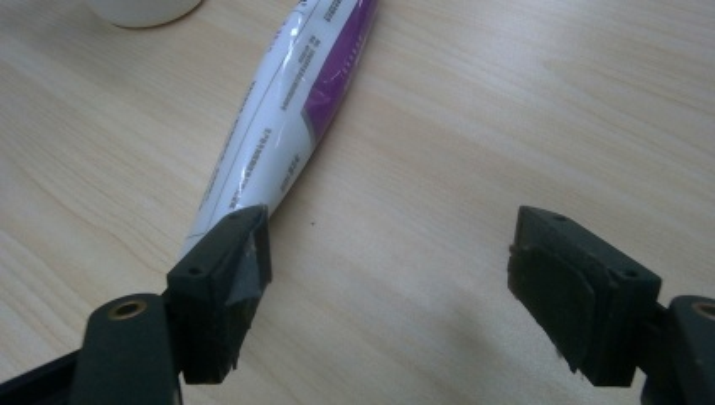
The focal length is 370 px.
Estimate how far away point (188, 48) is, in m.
0.197
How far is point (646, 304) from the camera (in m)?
0.064
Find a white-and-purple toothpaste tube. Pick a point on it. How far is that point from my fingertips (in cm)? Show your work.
Where the fingertips would meet: at (385, 223), depth ≈ 11.2 cm
White-and-purple toothpaste tube: at (301, 80), depth ≈ 14.4 cm
Ahead = object depth - fingertip depth = 14.4 - 11.2 = 3.2 cm
Right of the fingertips ≈ -3.1 cm
Down from the fingertips ≈ -5.5 cm
Distance = √(ahead² + right² + down²) = √(3.2² + (-3.1)² + (-5.5)²) = 7.1 cm
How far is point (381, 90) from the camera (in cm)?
17.7
